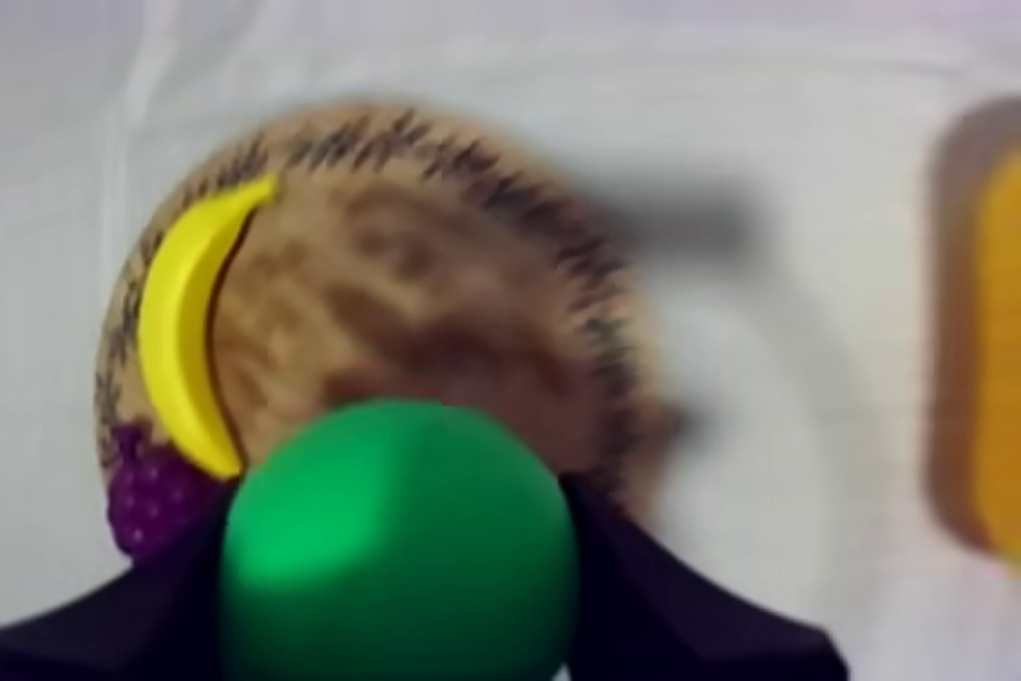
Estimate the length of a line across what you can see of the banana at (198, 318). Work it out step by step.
True span ~ 12.7 cm
Endpoints: (182, 452), (214, 197)
Apparent span = sqrt((214 - 182)**2 + (452 - 197)**2) = 257 px
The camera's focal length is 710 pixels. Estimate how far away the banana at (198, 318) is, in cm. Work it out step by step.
Depth = focal length * true span / apparent span = 710 * 12.7 / 257 = 35.1 cm
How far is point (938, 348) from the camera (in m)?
0.259
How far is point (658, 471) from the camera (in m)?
0.288
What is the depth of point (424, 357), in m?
0.326
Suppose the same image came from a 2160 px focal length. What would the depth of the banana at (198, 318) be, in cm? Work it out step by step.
Depth = focal length * true span / apparent span = 2160 * 12.7 / 257 = 106.7 cm
